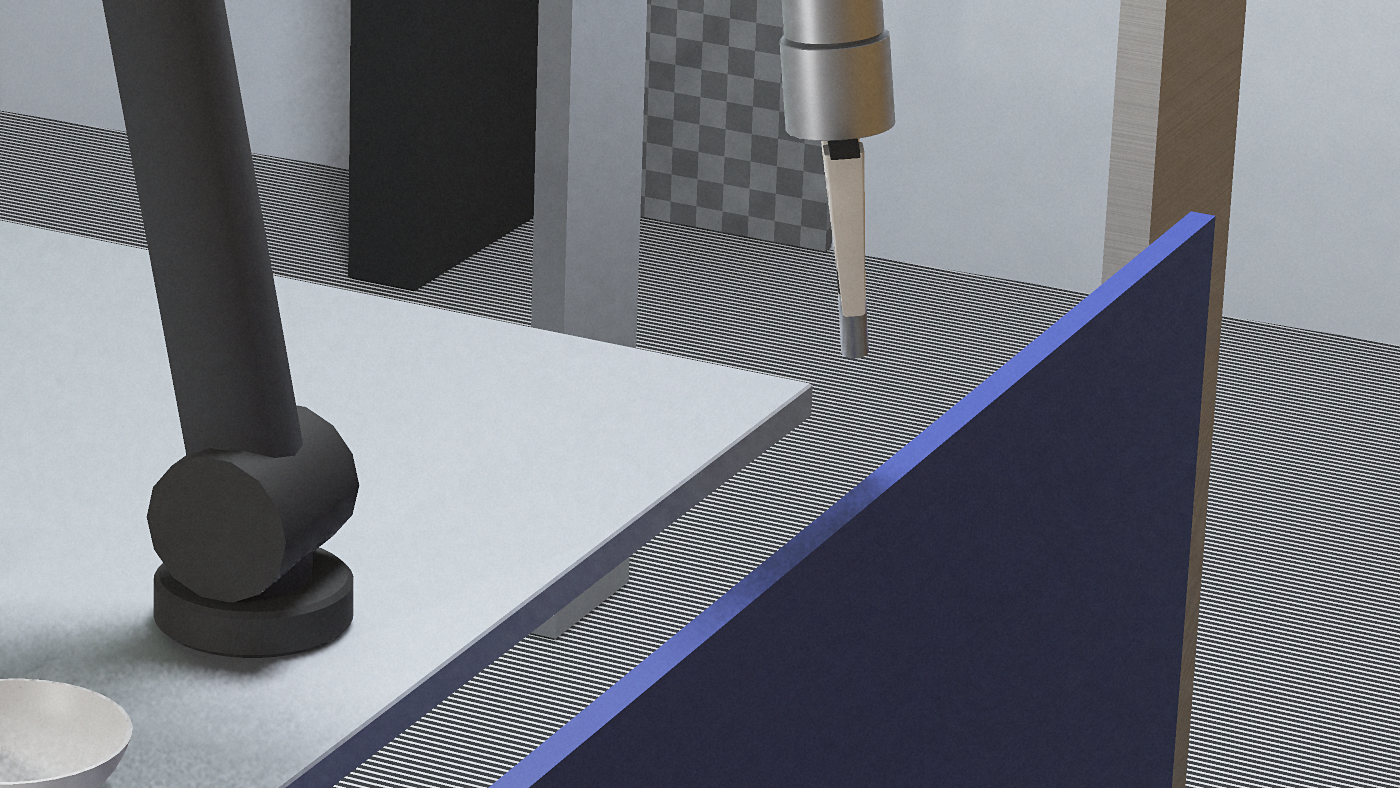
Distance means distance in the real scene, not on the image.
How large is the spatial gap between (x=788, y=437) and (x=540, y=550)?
2175 millimetres

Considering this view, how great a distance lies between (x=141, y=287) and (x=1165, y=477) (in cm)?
90.0

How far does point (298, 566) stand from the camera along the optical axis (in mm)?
3446

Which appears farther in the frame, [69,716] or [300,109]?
[300,109]

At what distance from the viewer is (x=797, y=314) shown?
617.1cm

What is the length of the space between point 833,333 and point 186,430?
2748 mm

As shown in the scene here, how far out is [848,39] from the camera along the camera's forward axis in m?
3.141

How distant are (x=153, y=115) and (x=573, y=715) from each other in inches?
71.05

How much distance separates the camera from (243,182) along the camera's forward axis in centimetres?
336.3

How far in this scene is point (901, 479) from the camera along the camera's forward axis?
325.2 centimetres

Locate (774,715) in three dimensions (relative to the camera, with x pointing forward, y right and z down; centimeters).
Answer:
(312.3, 4.7, 20.4)

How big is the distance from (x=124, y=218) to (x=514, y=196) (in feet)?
1.670

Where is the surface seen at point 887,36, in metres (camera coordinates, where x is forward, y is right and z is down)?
(3.162, 0.120, -0.229)

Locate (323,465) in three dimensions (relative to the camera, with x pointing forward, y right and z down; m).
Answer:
(3.444, -0.263, 0.050)

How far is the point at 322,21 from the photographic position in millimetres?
6578

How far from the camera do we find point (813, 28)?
10.303 feet

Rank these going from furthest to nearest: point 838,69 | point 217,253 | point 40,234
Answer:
point 40,234, point 217,253, point 838,69

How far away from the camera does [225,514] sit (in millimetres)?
3396

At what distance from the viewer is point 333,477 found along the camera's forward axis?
3451 millimetres

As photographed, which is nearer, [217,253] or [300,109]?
[217,253]

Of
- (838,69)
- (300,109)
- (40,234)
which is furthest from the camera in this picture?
(300,109)

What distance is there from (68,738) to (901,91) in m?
3.175
